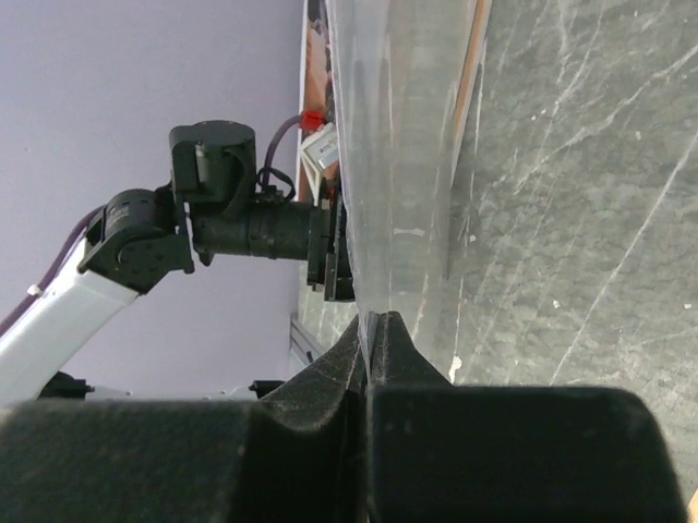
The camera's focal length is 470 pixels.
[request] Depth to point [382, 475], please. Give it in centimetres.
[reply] approx. 3.0 cm
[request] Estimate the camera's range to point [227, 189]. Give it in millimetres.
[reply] approx. 413 mm
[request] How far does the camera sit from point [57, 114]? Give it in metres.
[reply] approx. 0.745 m
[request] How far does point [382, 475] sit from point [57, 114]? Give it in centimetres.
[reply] approx. 86.7 cm
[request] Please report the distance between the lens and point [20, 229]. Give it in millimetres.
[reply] approx. 761 mm
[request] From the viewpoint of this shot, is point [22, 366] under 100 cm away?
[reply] yes
